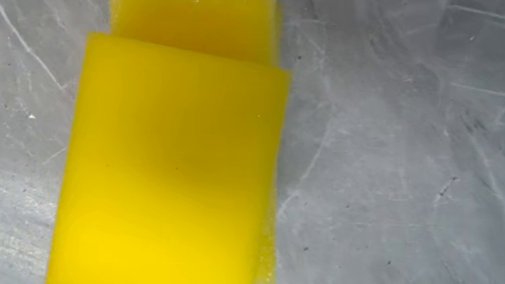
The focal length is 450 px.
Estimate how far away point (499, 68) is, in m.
0.245
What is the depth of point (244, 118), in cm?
15.7
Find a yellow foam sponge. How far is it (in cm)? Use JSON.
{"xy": [179, 116], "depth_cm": 15.7}
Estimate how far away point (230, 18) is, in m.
0.183
